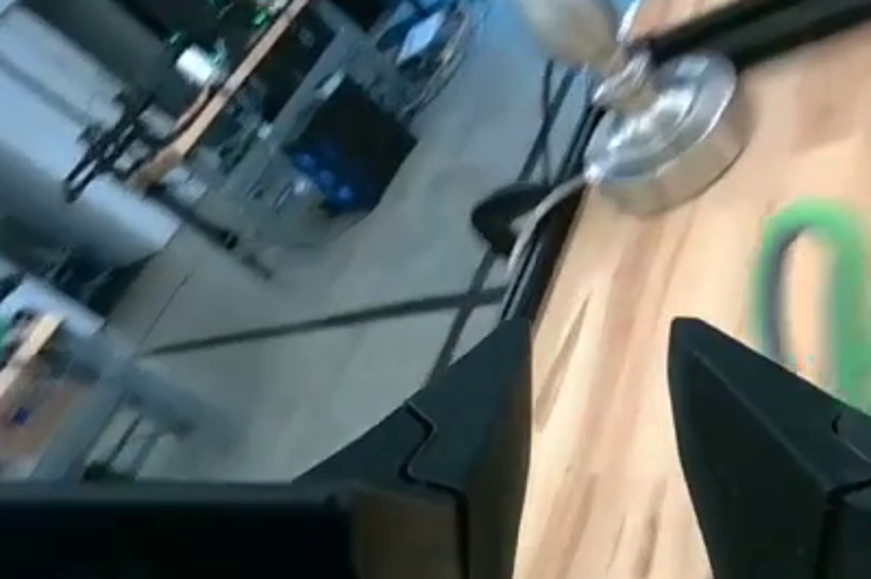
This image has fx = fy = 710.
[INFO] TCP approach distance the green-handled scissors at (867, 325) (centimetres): 20.6
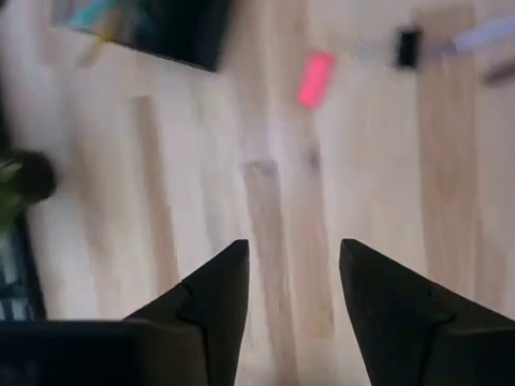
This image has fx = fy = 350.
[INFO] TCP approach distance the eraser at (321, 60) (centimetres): 24.8
